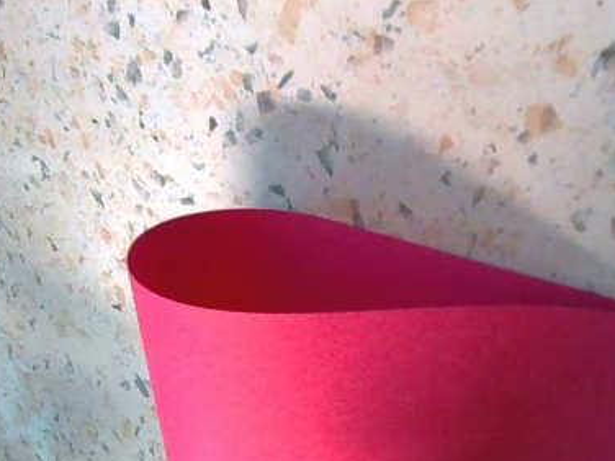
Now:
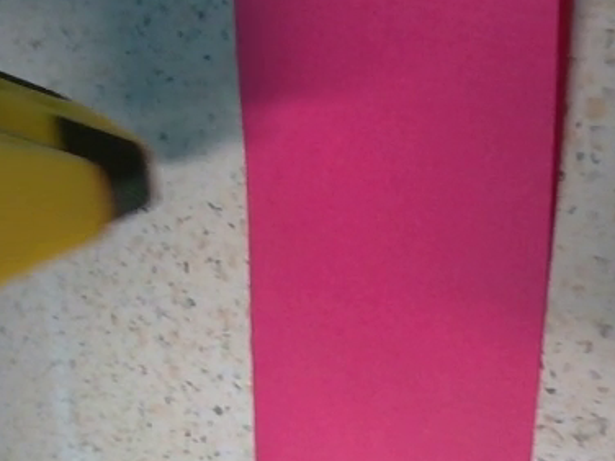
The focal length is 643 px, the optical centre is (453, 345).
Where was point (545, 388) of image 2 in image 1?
out of view
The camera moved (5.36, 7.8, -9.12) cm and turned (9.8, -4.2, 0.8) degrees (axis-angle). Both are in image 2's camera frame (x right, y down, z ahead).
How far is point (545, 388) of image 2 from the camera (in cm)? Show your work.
Same point in image 1: out of view, so can't triangulate
Estimated depth ≈ 13.8 cm
